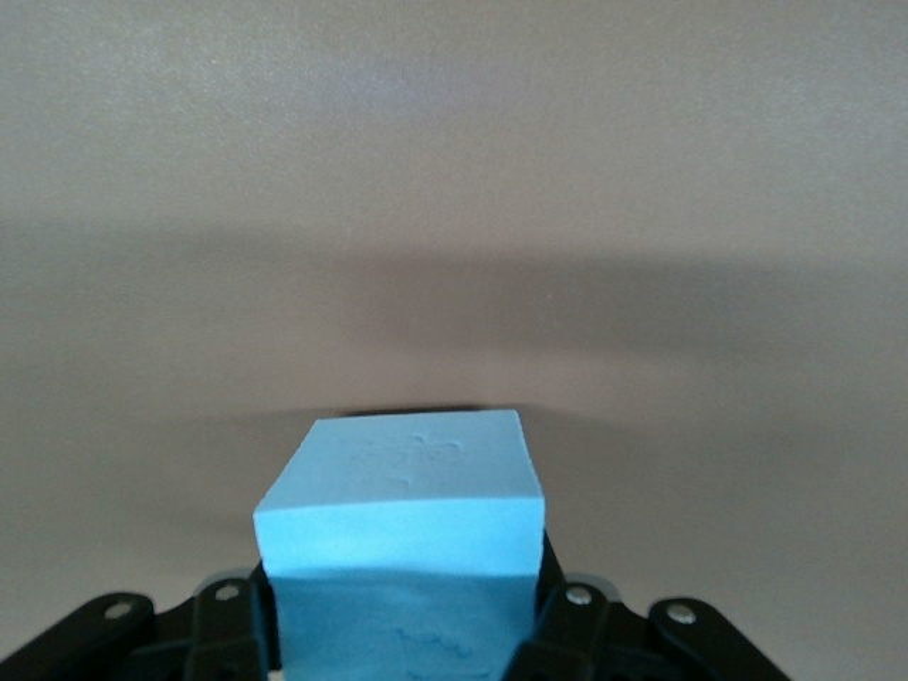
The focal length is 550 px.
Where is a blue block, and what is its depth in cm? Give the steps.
Pixel: (399, 525)
Opposite edges: (260, 545), (541, 545)
Span in pixels = 541 - 260 = 281 px
True span ≈ 6.0 cm
Distance from the camera = focal length · true span / span in pixels = 550 · 6.0 / 281 = 11.7 cm
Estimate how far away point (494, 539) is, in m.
0.117
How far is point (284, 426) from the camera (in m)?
0.178
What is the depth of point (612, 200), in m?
0.161
